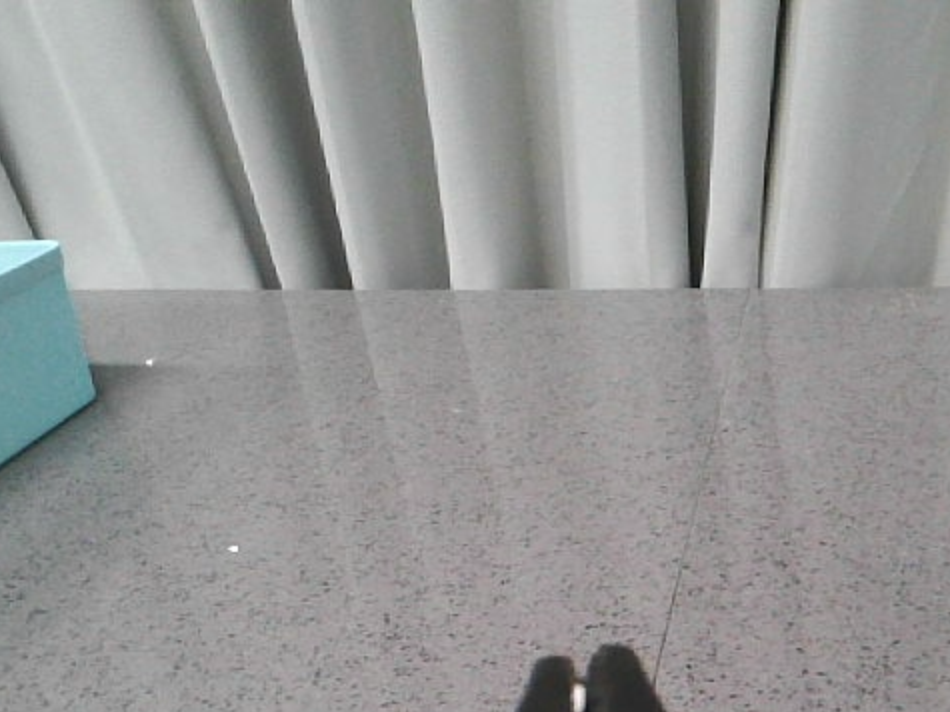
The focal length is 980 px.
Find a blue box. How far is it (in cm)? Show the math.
Position in the image: (19, 379)
Opposite edges: (21, 243), (21, 449)
Apparent size = 449 - 243 = 206 px
True size ≈ 13.2 cm
Depth = focal length × true size / apparent size = 980 × 13.2 / 206 = 62.8 cm
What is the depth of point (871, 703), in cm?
35.1
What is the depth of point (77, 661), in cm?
41.5
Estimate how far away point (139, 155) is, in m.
0.772
